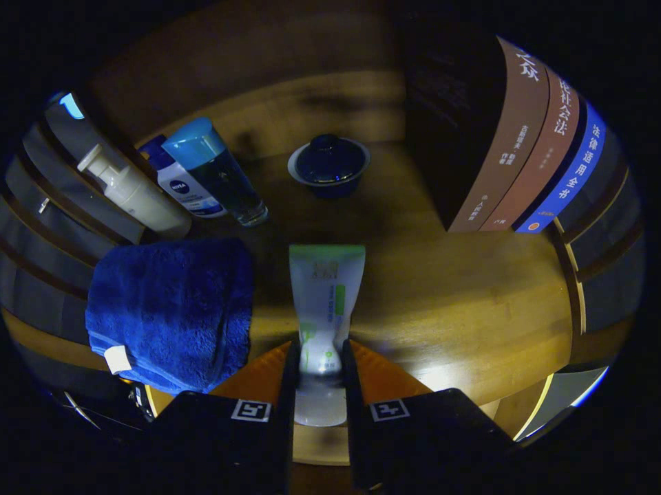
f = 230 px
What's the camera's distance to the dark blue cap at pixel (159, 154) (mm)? 142 millimeters.
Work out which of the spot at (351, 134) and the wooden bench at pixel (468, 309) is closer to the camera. The wooden bench at pixel (468, 309).
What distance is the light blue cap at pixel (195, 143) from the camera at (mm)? 115 millimeters.
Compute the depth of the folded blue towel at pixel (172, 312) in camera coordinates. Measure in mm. 127 millimeters.
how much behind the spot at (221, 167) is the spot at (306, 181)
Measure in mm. 39 millimeters.
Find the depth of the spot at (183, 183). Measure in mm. 180 millimeters.
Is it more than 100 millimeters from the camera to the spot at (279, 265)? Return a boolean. True
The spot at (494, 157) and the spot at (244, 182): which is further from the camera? The spot at (244, 182).
